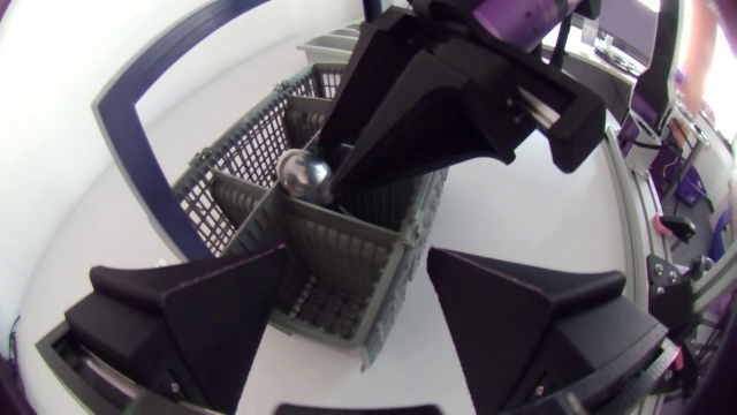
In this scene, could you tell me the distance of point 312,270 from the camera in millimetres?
191

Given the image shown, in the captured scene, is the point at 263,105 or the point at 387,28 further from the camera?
the point at 263,105

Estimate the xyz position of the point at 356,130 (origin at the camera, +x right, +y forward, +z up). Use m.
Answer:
(-0.001, 0.158, 0.035)

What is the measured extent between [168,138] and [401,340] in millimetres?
509

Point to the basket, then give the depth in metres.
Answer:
[335,247], 0.138 metres

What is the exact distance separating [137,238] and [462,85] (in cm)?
39.1

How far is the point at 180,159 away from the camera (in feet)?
1.165

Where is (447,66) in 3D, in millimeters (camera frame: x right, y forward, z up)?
(30, 77, 41)

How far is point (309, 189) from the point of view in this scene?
13.8cm

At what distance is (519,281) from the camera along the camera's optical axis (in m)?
0.053

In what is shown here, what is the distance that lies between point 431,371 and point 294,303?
0.400 feet

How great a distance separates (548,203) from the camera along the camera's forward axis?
0.823 feet

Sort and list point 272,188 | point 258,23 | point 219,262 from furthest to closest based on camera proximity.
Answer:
point 258,23 > point 272,188 > point 219,262

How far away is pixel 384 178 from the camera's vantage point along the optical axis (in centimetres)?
11.8

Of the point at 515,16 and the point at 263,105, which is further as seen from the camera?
the point at 263,105

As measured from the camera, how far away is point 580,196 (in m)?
0.251

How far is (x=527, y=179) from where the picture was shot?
0.278 meters

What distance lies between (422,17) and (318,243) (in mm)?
131
